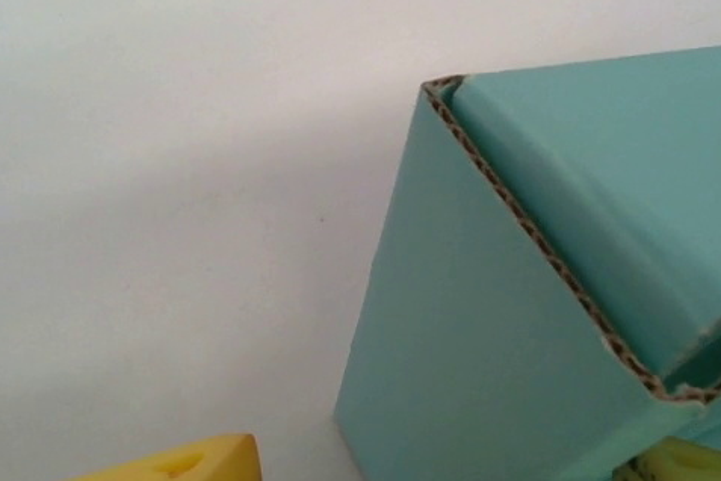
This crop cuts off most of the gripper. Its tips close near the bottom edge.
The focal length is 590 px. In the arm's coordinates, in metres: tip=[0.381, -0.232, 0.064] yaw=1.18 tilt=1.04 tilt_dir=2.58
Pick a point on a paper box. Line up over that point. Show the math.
Paper box: pixel (476, 380)
Where the gripper would land: (439, 462)
Gap right in the image ≈ -0.001 m
Gap up in the image ≈ 0.006 m
Image right, in the arm's axes = (cos(yaw), sin(yaw)) = (cos(1.18), sin(1.18)) = (0.381, 0.925)
Image up, in the arm's axes = (-sin(yaw), cos(yaw)) = (-0.925, 0.381)
Move = gap right · image right + gap up · image up = -0.001 · (0.381, 0.925) + 0.006 · (-0.925, 0.381) = (-0.006, 0.001) m
Goal = tip + move = (0.381, -0.232) + (-0.006, 0.001) = (0.375, -0.231) m
Length of the move = √((-0.006)² + 0.001²) = 0.006 m
Lined up already (within 0.02 m)? 0.006 < 0.02, so yes
